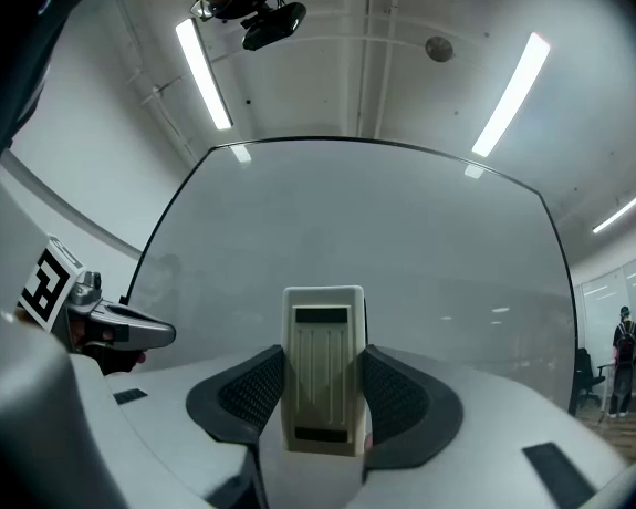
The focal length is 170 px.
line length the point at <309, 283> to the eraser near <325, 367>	7.1 inches.
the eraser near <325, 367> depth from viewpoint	3.7 inches.
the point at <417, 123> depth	67.3 inches.
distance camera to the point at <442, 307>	8.9 inches.
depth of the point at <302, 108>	66.5 inches.
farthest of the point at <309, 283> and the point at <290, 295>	The point at <309, 283>.
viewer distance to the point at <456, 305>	8.8 inches.
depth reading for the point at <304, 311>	4.1 inches.
